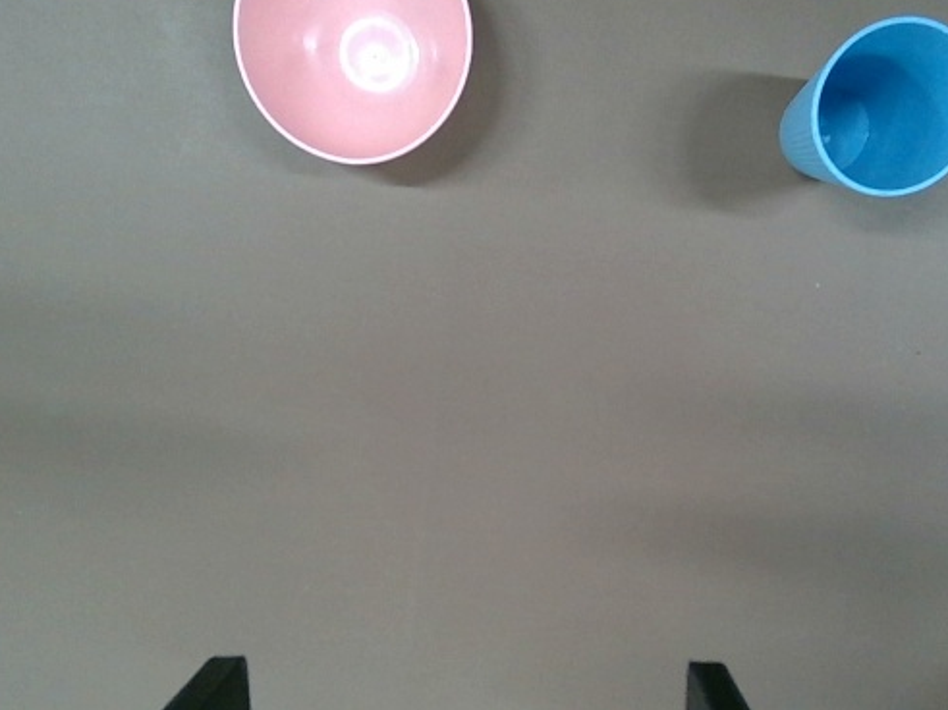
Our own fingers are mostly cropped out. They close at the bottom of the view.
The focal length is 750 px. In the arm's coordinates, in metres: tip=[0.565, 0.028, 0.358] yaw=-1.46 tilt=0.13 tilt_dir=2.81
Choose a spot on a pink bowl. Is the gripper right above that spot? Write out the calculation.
Pink bowl: pixel (350, 27)
Spot straight below the gripper: (531, 374)
Offset right in the image ≈ -0.110 m
Offset up in the image ≈ 0.218 m
Image right, in the arm's axes = (cos(yaw), sin(yaw)) = (cos(-1.46), sin(-1.46)) = (0.111, -0.994)
Image up, in the arm's axes = (-sin(yaw), cos(yaw)) = (0.994, 0.111)
Move = offset right × image right + offset up × image up = -0.110 × (0.111, -0.994) + 0.218 × (0.994, 0.111) = (0.204, 0.134) m
Goal = tip + move = (0.565, 0.028) + (0.204, 0.134) = (0.769, 0.162) m
Length of the move = √(0.204² + 0.134²) = 0.244 m
Lined up (within 0.02 m)? 0.244 ≥ 0.02, so no
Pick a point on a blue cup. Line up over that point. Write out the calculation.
Blue cup: pixel (887, 118)
Spot straight below the gripper: (531, 374)
Offset right in the image ≈ 0.211 m
Offset up in the image ≈ 0.160 m
Image right, in the arm's axes = (cos(yaw), sin(yaw)) = (cos(-1.46), sin(-1.46)) = (0.111, -0.994)
Image up, in the arm's axes = (-sin(yaw), cos(yaw)) = (0.994, 0.111)
Move = offset right × image right + offset up × image up = 0.211 × (0.111, -0.994) + 0.160 × (0.994, 0.111) = (0.182, -0.192) m
Goal = tip + move = (0.565, 0.028) + (0.182, -0.192) = (0.747, -0.164) m
Length of the move = √(0.182² + (-0.192)²) = 0.265 m
Lined up before the move (within 0.02 m)? 0.265 ≥ 0.02, so no
